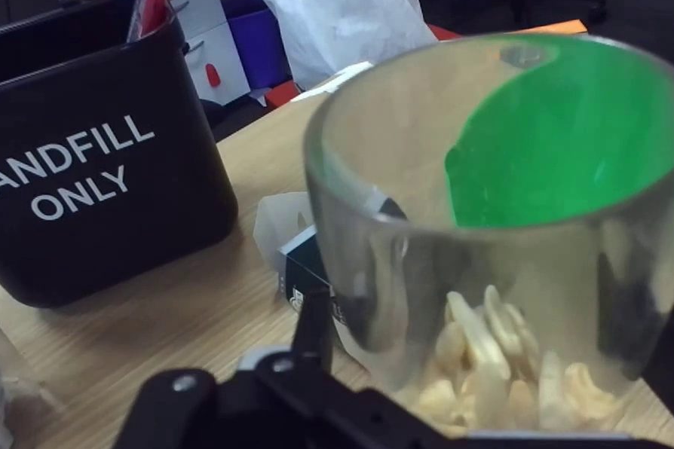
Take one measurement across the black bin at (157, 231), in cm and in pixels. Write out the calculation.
Actual size ≈ 19.3 cm
Opposite edges: (17, 23), (101, 290)
Size in the image = √((101 − 17)² + (290 − 23)²) = 280 px
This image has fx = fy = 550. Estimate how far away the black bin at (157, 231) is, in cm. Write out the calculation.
Depth = focal length × actual size / size in the image = 550 × 19.3 / 280 = 37.9 cm
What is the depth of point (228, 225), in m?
0.427
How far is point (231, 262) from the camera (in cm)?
41.6
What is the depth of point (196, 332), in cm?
36.9
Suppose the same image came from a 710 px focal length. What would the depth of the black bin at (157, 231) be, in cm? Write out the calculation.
Depth = focal length × actual size / size in the image = 710 × 19.3 / 280 = 48.9 cm
